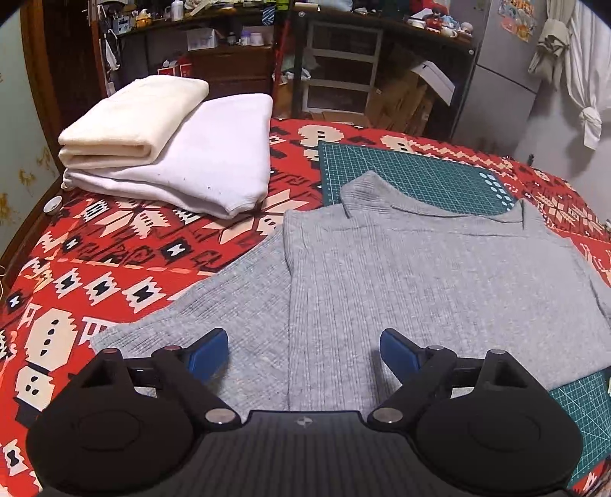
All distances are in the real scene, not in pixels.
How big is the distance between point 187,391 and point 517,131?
6.843 feet

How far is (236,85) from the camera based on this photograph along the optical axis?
4.514 ft

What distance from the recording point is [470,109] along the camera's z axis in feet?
4.15

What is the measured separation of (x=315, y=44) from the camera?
136.9 cm

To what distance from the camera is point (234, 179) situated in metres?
0.25

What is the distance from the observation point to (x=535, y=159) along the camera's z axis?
1300mm

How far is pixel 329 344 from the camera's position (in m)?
0.17

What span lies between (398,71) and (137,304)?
1.81m

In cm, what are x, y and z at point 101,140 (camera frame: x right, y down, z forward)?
(-21.4, -13.0, 21.9)

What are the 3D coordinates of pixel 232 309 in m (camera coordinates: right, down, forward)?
(-0.050, 0.031, 0.188)

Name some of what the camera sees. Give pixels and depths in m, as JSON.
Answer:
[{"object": "green cutting mat", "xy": [412, 176], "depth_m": 0.335}, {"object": "grey ribbed sweater", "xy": [420, 268], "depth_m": 0.218}, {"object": "red patterned cover", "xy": [115, 260], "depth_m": 0.210}]

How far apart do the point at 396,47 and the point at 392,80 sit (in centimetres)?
23.4

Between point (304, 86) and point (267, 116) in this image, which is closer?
point (267, 116)

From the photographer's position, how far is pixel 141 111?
0.25 m

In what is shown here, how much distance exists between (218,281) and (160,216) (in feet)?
0.36

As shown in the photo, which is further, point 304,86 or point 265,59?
point 304,86

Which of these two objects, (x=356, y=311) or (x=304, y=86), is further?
(x=304, y=86)

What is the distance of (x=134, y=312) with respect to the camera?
182mm
